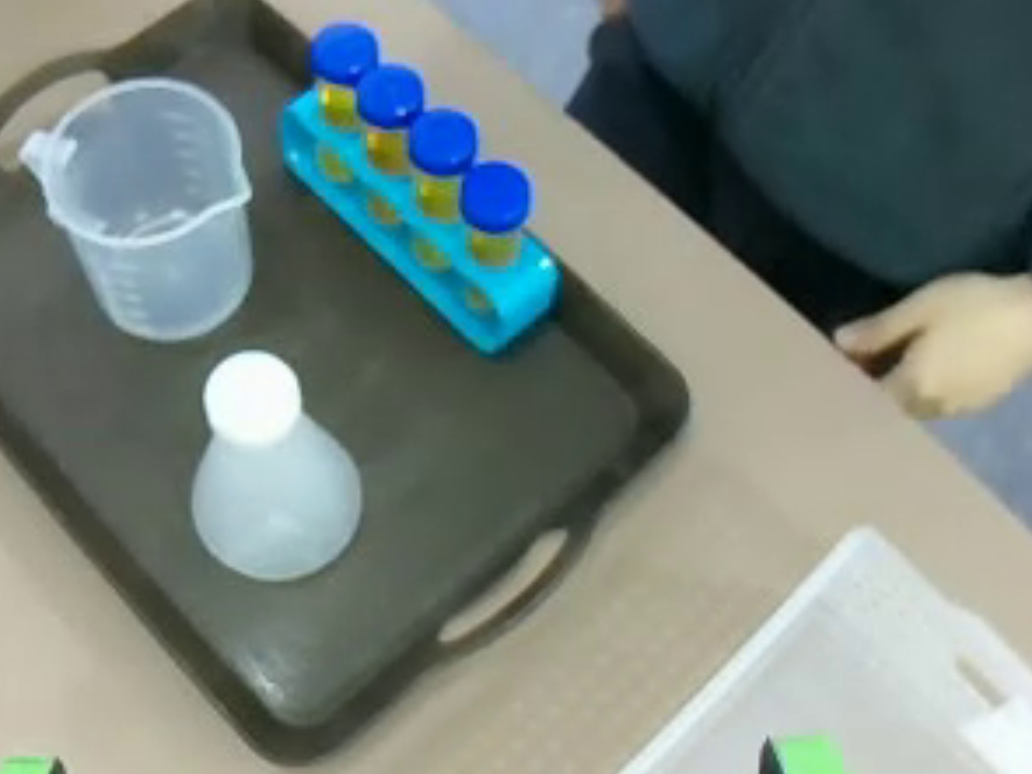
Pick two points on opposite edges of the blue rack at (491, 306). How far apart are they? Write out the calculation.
Actual size ≈ 17.4 cm
Edges: (299, 99), (534, 320)
Size in pixels = √((534 − 299)² + (320 − 99)²) = 323 px
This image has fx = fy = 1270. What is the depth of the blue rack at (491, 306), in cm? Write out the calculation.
Depth = focal length × actual size ÷ size in pixels = 1270 × 17.4 ÷ 323 = 68.4 cm
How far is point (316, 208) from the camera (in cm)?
70.7
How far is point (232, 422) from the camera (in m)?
0.504
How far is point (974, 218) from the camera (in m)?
0.676
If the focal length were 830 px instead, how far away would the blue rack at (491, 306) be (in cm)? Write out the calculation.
Depth = focal length × actual size ÷ size in pixels = 830 × 17.4 ÷ 323 = 44.7 cm
